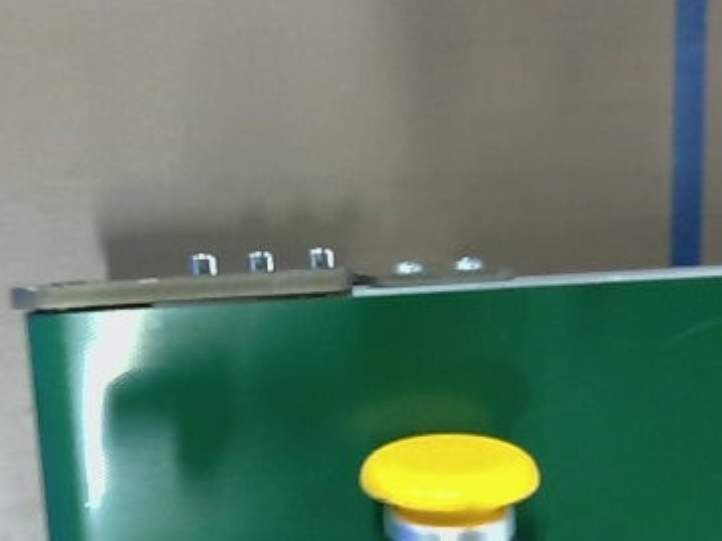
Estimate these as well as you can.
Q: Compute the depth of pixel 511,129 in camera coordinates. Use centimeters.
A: 29.6 cm
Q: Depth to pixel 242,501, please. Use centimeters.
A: 22.4 cm
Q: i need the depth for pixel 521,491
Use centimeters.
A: 22.1 cm
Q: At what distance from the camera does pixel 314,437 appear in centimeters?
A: 22.5 cm
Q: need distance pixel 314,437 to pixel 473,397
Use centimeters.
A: 4.0 cm
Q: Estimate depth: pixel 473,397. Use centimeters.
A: 22.9 cm
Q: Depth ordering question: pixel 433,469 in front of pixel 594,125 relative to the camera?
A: Yes
